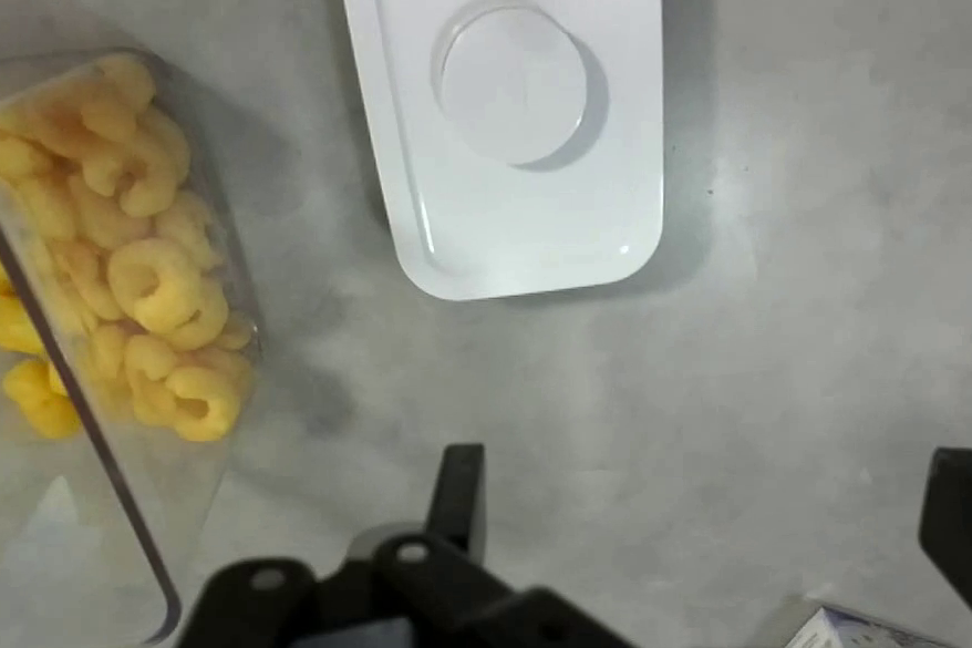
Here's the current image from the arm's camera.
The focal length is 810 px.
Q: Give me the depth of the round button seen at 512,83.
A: The round button seen at 512,83 sits about 0.31 meters away.
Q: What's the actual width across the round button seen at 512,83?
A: Close to 0.06 meters.
